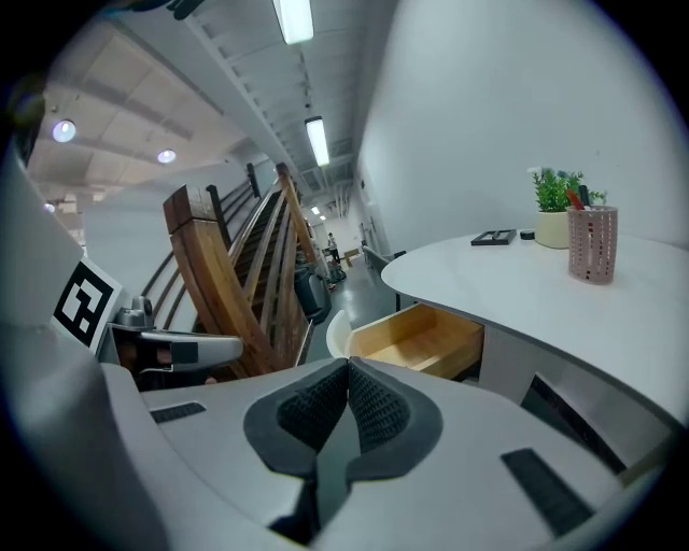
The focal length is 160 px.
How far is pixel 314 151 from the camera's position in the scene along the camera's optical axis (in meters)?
2.081

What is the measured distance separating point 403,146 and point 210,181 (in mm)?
3629

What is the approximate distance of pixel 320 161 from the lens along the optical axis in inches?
96.42

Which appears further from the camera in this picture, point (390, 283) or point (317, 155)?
point (317, 155)

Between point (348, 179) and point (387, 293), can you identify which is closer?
point (387, 293)

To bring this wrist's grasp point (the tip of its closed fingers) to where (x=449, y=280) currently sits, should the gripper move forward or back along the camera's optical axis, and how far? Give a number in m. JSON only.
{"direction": "forward", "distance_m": 0.185}

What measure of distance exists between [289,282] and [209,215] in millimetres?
1166

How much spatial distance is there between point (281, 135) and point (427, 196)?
2275 millimetres

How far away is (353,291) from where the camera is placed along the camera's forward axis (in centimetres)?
297.3

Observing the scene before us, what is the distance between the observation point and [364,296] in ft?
8.355

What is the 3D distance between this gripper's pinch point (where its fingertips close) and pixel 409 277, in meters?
0.319

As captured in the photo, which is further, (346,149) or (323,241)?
(323,241)

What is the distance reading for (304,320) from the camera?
1.787 metres

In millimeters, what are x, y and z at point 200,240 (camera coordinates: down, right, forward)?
(-137, -557, 485)

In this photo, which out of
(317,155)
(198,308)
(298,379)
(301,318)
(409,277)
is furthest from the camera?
(317,155)

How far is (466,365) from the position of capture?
0.988 ft

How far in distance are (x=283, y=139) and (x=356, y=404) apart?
302.4 centimetres

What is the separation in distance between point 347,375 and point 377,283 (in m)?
2.891

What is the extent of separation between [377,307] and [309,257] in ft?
4.505

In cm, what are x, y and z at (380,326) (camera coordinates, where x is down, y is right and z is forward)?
(15.2, 9.9, 48.1)

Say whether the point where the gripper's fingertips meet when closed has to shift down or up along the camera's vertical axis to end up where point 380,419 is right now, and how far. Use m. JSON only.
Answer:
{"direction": "down", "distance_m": 0.023}

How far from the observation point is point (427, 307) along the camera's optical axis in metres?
0.494

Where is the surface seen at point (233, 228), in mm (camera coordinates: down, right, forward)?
(-1005, -2397, 2916)

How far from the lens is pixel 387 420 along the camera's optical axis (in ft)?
0.215

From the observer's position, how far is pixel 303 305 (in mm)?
1960

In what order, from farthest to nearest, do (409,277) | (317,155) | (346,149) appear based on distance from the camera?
(346,149), (317,155), (409,277)

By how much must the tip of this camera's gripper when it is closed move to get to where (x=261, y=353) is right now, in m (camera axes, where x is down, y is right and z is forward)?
(0.303, -0.397, 0.557)
